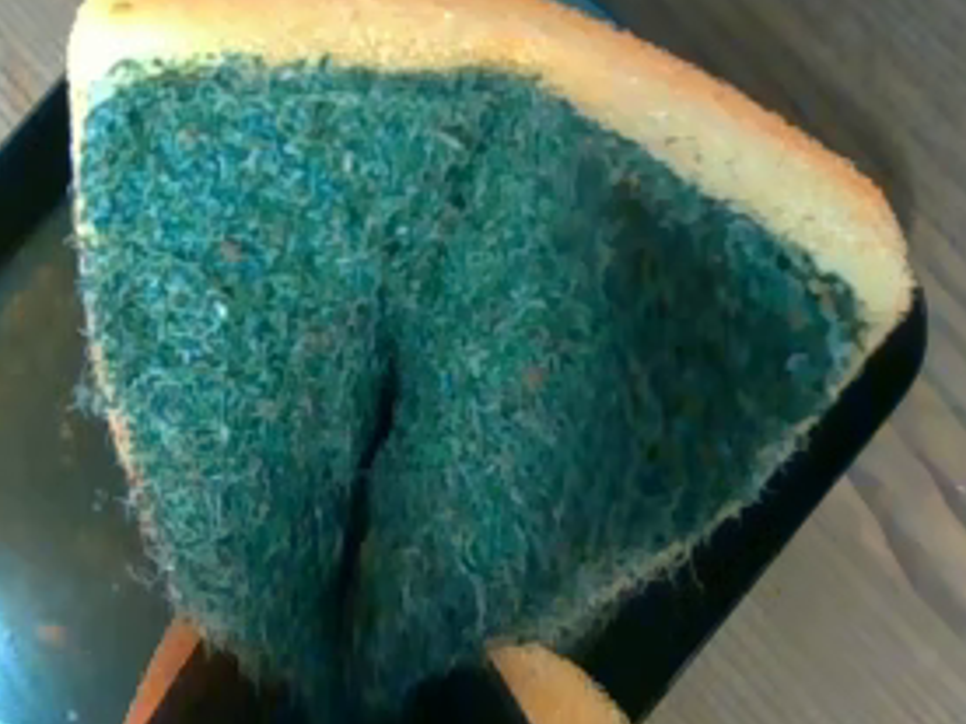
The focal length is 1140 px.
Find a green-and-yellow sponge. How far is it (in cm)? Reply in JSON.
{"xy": [435, 362], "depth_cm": 7.2}
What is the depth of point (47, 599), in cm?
28.2
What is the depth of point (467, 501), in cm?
7.3
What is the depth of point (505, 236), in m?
0.070
